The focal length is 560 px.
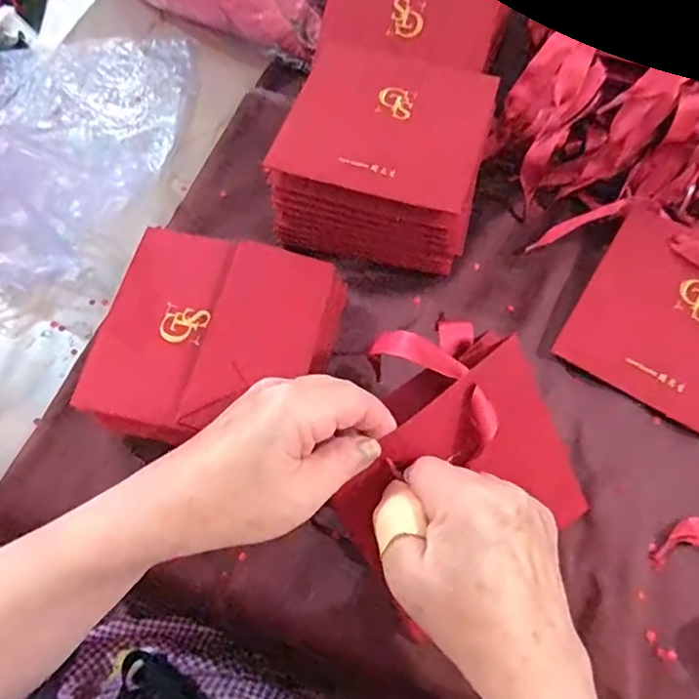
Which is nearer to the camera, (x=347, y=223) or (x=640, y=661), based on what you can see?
(x=640, y=661)

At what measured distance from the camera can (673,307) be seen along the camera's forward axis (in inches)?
16.03

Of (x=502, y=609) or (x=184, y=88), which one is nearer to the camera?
(x=502, y=609)

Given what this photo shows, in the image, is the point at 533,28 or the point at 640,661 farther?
the point at 533,28

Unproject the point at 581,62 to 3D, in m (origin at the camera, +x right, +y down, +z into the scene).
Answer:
(0.170, -0.210, 0.410)

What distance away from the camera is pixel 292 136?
1.295 ft

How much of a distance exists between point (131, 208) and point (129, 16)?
0.257m

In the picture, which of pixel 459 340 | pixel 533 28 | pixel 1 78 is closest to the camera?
pixel 459 340

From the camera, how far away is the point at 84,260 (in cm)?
44.5

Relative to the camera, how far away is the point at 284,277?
0.390 meters

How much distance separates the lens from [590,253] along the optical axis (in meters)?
0.442

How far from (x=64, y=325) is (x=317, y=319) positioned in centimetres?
20.3

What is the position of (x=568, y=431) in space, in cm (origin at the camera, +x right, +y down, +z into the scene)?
(15.3, 5.7, 39.0)

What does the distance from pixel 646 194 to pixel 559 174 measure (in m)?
0.068

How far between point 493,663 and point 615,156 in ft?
1.225

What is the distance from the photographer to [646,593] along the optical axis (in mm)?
347

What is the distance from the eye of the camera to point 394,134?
40.1 cm

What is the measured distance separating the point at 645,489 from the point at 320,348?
238 mm

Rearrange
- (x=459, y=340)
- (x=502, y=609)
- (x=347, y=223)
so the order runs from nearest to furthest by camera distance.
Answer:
(x=502, y=609) < (x=459, y=340) < (x=347, y=223)

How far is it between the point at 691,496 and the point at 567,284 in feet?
0.561

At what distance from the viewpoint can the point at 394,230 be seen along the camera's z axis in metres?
0.406

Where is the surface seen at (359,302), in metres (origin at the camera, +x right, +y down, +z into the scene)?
(0.008, -0.036, 0.430)

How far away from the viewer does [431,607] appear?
237mm
